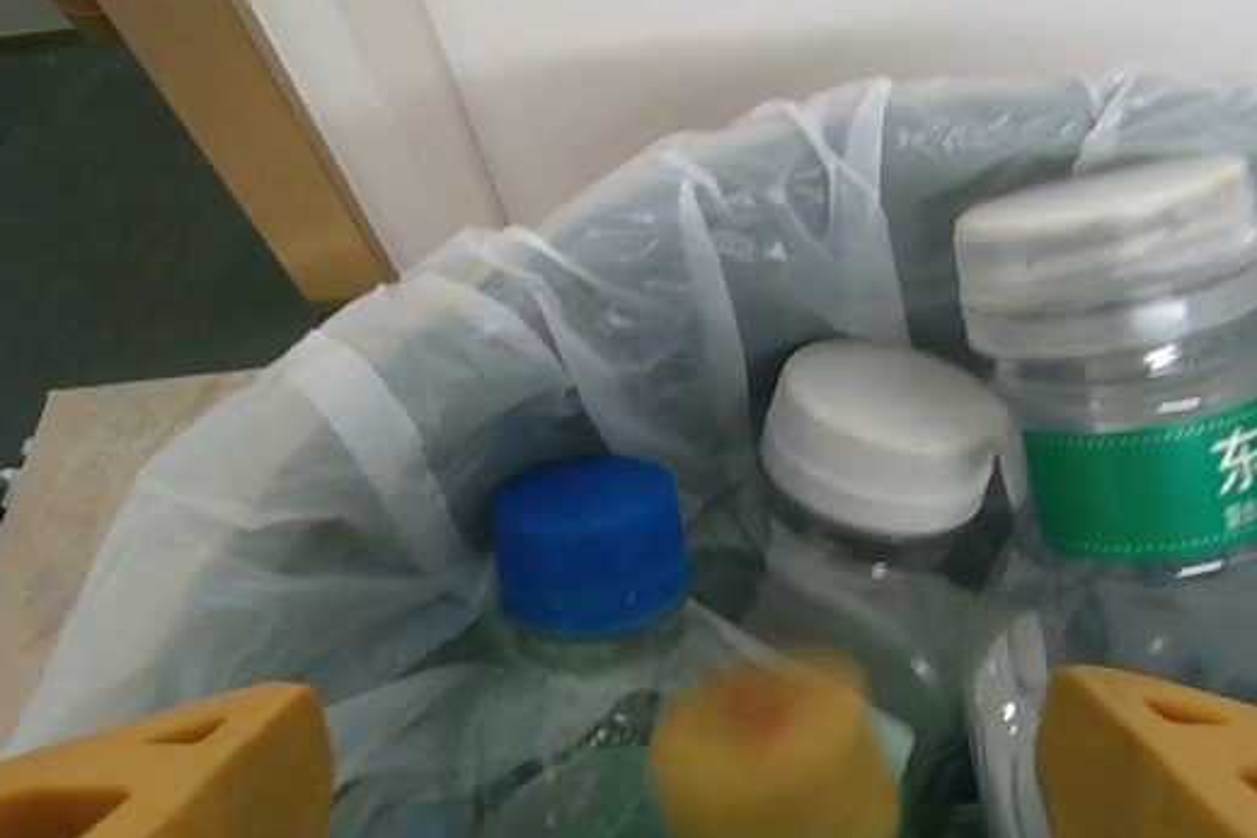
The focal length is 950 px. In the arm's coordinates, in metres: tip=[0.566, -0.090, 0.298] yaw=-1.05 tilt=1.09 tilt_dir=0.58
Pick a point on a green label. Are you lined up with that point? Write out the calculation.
Green label: at (1139, 427)
Going straight down, the gripper lands at: (706, 810)
Error right in the picture ≈ 0.060 m
Error up in the picture ≈ 0.040 m
Picture right, in the arm's axes = (cos(yaw), sin(yaw)) = (cos(-1.05), sin(-1.05)) = (0.498, -0.867)
Picture up, in the arm's axes = (-sin(yaw), cos(yaw)) = (0.867, 0.498)
Move = error right · picture right + error up · picture up = 0.060 · (0.498, -0.867) + 0.040 · (0.867, 0.498) = (0.065, -0.032) m
Goal = tip + move = (0.566, -0.090) + (0.065, -0.032) = (0.631, -0.122) m
Length of the move = √(0.065² + (-0.032)²) = 0.072 m
Lined up (within 0.02 m)? 0.072 ≥ 0.02, so no
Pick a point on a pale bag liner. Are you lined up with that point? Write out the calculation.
Pale bag liner: at (439, 381)
Going straight down, the gripper lands at: (706, 810)
Error right in the picture ≈ -0.035 m
Error up in the picture ≈ 0.050 m
Picture right, in the arm's axes = (cos(yaw), sin(yaw)) = (cos(-1.05), sin(-1.05)) = (0.498, -0.867)
Picture up, in the arm's axes = (-sin(yaw), cos(yaw)) = (0.867, 0.498)
Move = error right · picture right + error up · picture up = -0.035 · (0.498, -0.867) + 0.050 · (0.867, 0.498) = (0.026, 0.055) m
Goal = tip + move = (0.566, -0.090) + (0.026, 0.055) = (0.592, -0.035) m
Length of the move = √(0.026² + 0.055²) = 0.061 m
Lined up (within 0.02 m)? 0.061 ≥ 0.02, so no
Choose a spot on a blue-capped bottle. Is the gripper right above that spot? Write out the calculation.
Blue-capped bottle: at (594, 550)
Going straight down, the gripper lands at: (706, 810)
Error right in the picture ≈ -0.016 m
Error up in the picture ≈ 0.035 m
Picture right, in the arm's axes = (cos(yaw), sin(yaw)) = (cos(-1.05), sin(-1.05)) = (0.498, -0.867)
Picture up, in the arm's axes = (-sin(yaw), cos(yaw)) = (0.867, 0.498)
Move = error right · picture right + error up · picture up = -0.016 · (0.498, -0.867) + 0.035 · (0.867, 0.498) = (0.022, 0.031) m
Goal = tip + move = (0.566, -0.090) + (0.022, 0.031) = (0.588, -0.059) m
Length of the move = √(0.022² + 0.031²) = 0.038 m
Lined up (within 0.02 m)? 0.038 ≥ 0.02, so no
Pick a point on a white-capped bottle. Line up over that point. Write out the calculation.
White-capped bottle: at (885, 437)
Going straight down, the gripper lands at: (706, 810)
Error right in the picture ≈ 0.030 m
Error up in the picture ≈ 0.055 m
Picture right, in the arm's axes = (cos(yaw), sin(yaw)) = (cos(-1.05), sin(-1.05)) = (0.498, -0.867)
Picture up, in the arm's axes = (-sin(yaw), cos(yaw)) = (0.867, 0.498)
Move = error right · picture right + error up · picture up = 0.030 · (0.498, -0.867) + 0.055 · (0.867, 0.498) = (0.063, 0.001) m
Goal = tip + move = (0.566, -0.090) + (0.063, 0.001) = (0.629, -0.089) m
Length of the move = √(0.063² + 0.001²) = 0.063 m
Lined up already (within 0.02 m)? 0.063 ≥ 0.02, so no
